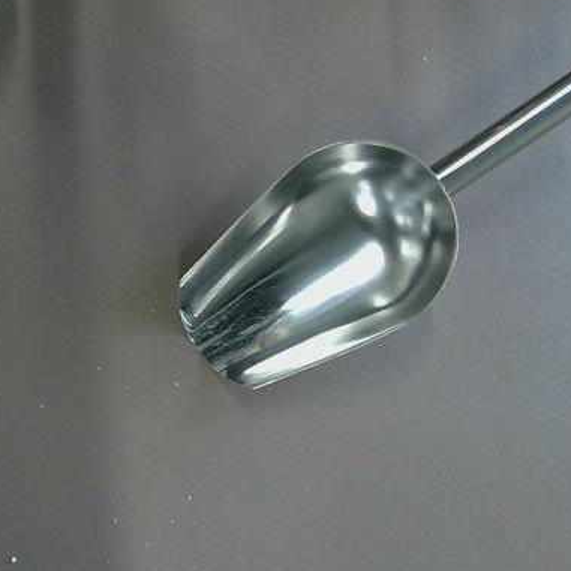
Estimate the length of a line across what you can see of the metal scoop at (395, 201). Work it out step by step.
Real size ≈ 8.2 cm
Opposite edges: (337, 143), (453, 259)
Size in the image = √((453 - 337)² + (259 - 143)²) = 164 px
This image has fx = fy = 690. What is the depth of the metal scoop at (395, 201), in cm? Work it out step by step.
Depth = focal length · real size / size in the image = 690 · 8.2 / 164 = 34.5 cm
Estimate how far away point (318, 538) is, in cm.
38.3
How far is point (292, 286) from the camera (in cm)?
35.5
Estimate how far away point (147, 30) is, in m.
0.38
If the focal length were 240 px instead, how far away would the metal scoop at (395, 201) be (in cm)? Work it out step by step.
Depth = focal length · real size / size in the image = 240 · 8.2 / 164 = 12.0 cm
